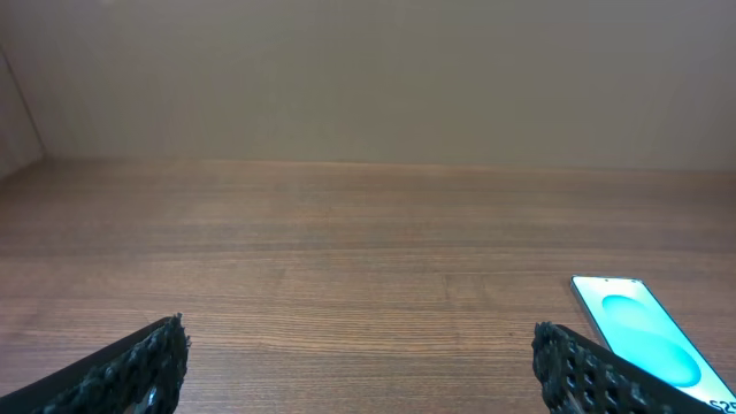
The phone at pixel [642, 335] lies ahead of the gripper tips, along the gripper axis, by sixteen centimetres.
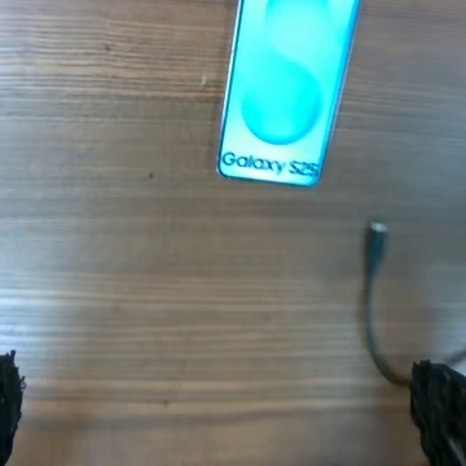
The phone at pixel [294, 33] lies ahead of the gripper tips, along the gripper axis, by twenty-one centimetres.
